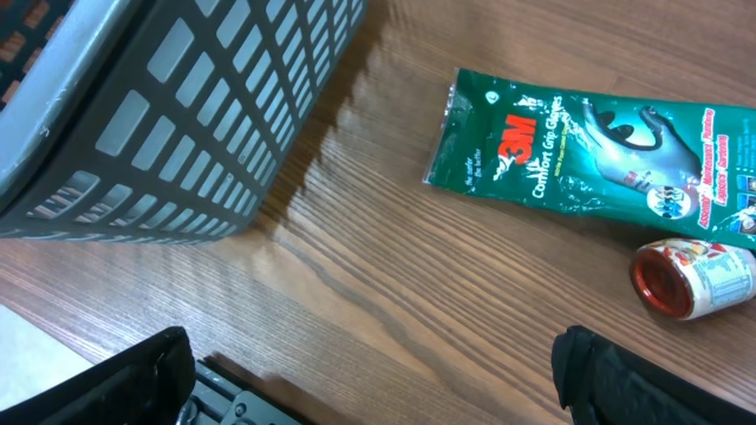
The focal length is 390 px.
Sideways, where's the small jar compared to the fingertips (millimeters)? Digits only. Use signs: + is right. -> +245
What's the lateral misalignment of the green packet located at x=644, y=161 relative to the jaws (millimeters)? Digits only. Count right as positive. -> +239
Estimate how far the grey slatted basket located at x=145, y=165 sits to the left or right of the gripper tips. (in millimeters) Digits only. Count right as positive. -> -109
would 100 mm of forward travel leave the gripper short of the green packet
(Y/N) -> Y
How far into the scene is the grey slatted basket, counting from the camera (millimeters)? Digits only. -> 179
How far back from the lens is the small jar (millimeters)? Digits only. -> 297
